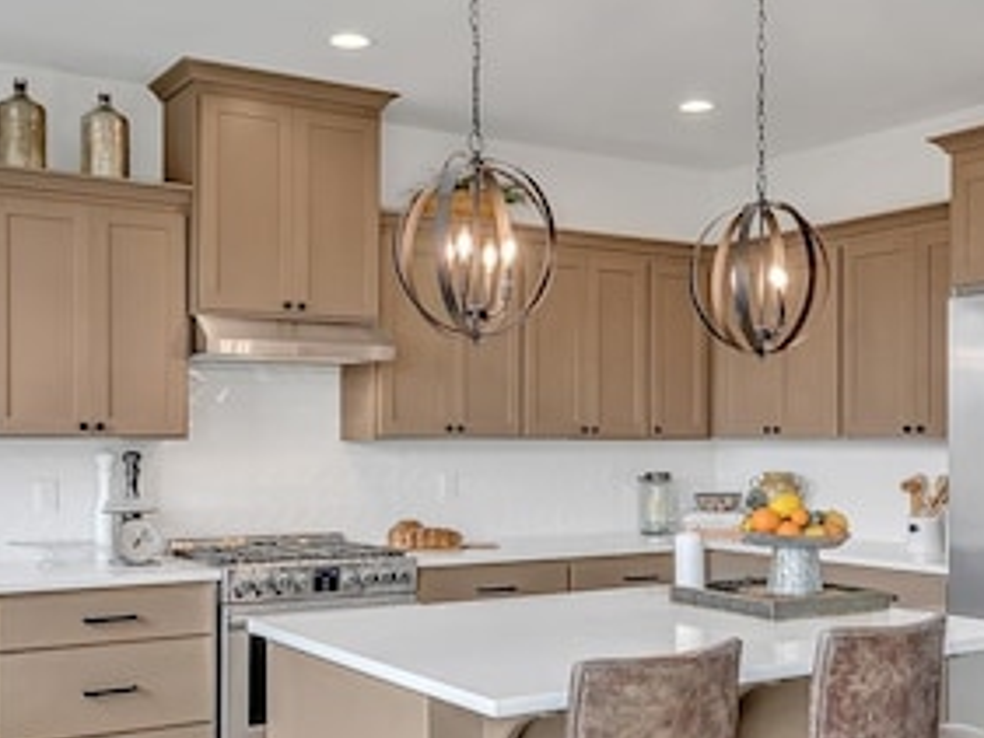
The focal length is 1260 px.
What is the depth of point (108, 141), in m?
4.49
